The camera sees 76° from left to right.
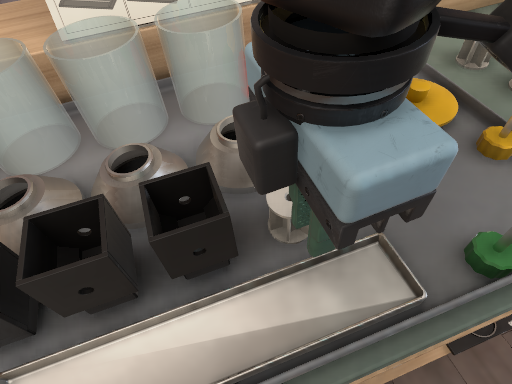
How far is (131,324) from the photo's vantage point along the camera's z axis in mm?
258

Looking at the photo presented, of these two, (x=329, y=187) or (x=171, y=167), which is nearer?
(x=329, y=187)

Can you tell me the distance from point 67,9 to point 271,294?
419 millimetres

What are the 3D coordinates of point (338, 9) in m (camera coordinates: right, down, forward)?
(0.026, -0.057, 0.102)

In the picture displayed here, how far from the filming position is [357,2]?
9.7cm

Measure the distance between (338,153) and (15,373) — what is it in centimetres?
28.9

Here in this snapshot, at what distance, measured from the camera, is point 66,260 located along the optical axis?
26.7 cm

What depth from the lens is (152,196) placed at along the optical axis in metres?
0.27

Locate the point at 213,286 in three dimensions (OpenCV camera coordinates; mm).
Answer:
(-38, 84, 291)

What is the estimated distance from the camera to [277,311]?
0.885 ft

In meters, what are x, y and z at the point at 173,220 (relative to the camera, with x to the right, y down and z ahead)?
(-0.074, 0.025, 0.292)

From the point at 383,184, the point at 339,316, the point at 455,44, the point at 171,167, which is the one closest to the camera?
the point at 383,184

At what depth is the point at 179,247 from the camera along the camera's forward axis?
23.7cm

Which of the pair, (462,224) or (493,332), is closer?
(462,224)

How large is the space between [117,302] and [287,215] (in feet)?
0.54

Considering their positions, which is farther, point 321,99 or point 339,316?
point 339,316

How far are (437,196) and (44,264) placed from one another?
0.36 m

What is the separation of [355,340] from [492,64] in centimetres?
47.5

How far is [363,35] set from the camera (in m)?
0.10

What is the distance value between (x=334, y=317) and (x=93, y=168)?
1.045ft

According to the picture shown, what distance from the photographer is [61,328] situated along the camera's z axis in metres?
0.28

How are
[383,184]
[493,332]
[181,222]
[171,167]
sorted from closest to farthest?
[383,184] → [181,222] → [171,167] → [493,332]

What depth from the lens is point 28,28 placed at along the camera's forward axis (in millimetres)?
456
